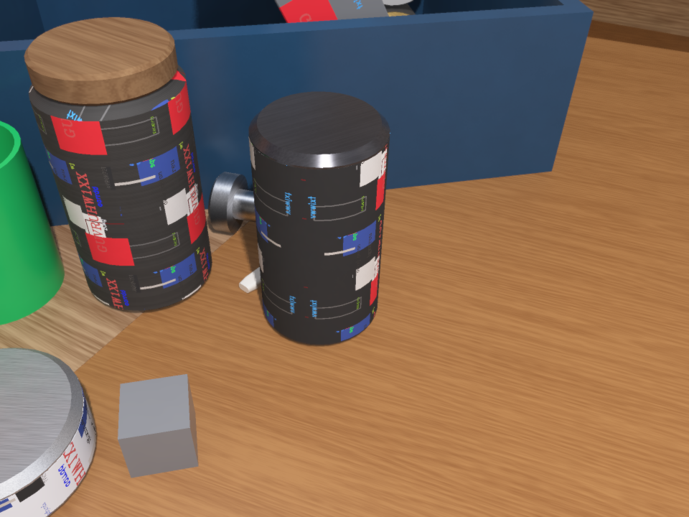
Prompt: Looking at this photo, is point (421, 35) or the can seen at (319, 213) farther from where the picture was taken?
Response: point (421, 35)

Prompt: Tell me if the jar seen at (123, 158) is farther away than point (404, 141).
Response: no

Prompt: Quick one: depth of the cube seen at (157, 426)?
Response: 29.5 cm

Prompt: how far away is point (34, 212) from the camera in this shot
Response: 36.5 cm

